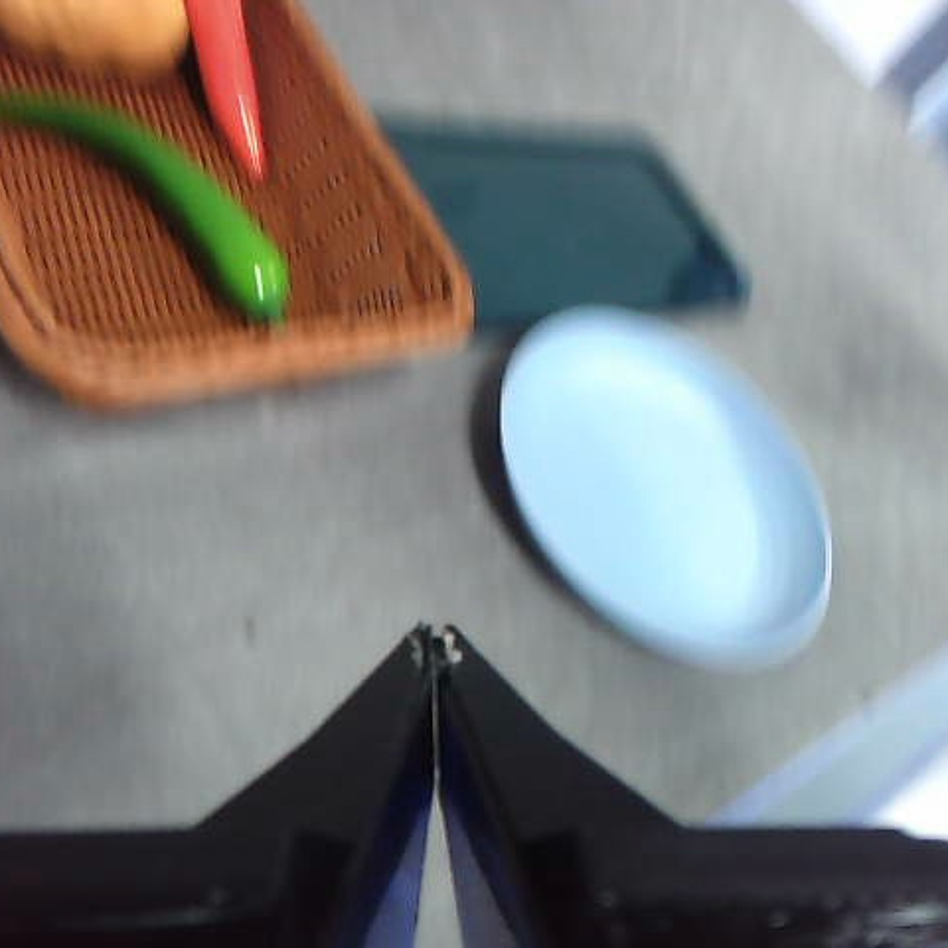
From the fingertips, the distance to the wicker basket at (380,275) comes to 12.0 inches.
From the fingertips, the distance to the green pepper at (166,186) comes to 12.5 inches.
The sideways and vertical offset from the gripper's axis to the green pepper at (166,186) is 4.5 inches left and 2.1 inches up.
